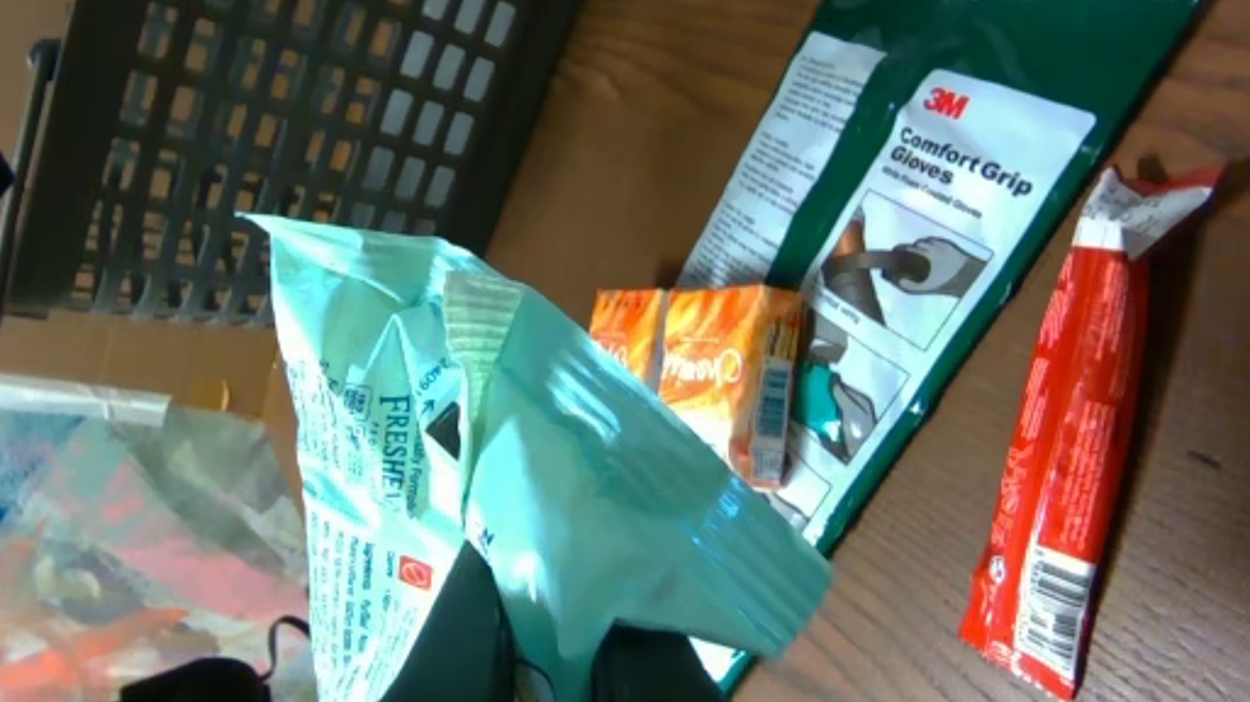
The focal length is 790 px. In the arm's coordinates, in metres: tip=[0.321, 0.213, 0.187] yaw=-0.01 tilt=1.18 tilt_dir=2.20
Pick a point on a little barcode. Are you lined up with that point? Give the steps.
Little barcode: at (1056, 600)
Going straight down, the gripper lands at: (1192, 620)
Error right in the picture ≈ -0.027 m
Error up in the picture ≈ 0.006 m
Picture right, in the arm's axes = (cos(yaw), sin(yaw)) = (cos(-0.01), sin(-0.01)) = (1.000, -0.010)
Picture up, in the arm's axes = (-sin(yaw), cos(yaw)) = (0.010, 1.000)
Move = error right * picture right + error up * picture up = -0.027 * (1.000, -0.010) + 0.006 * (0.010, 1.000) = (-0.027, 0.006) m
New position = tip + move = (0.321, 0.213) + (-0.027, 0.006) = (0.294, 0.219) m
Length of the move = sqrt((-0.027)^2 + 0.006^2) = 0.028 m
Lined up (within 0.02 m)? 0.028 >= 0.02, so no
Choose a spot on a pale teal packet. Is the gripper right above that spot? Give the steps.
Pale teal packet: at (486, 435)
Going straight down, the gripper lands at: (1192, 620)
Error right in the picture ≈ 0.009 m (measured parallel to the ground, though from here the point appears left of the landing spot)
Error up in the picture ≈ 0.016 m
Picture right, in the arm's axes = (cos(yaw), sin(yaw)) = (cos(-0.01), sin(-0.01)) = (1.000, -0.010)
Picture up, in the arm's axes = (-sin(yaw), cos(yaw)) = (0.010, 1.000)
Move = error right * picture right + error up * picture up = 0.009 * (1.000, -0.010) + 0.016 * (0.010, 1.000) = (0.009, 0.016) m
New position = tip + move = (0.321, 0.213) + (0.009, 0.016) = (0.330, 0.229) m
Length of the move = sqrt(0.009^2 + 0.016^2) = 0.018 m
Lined up (within 0.02 m)? 0.018 < 0.02, so yes
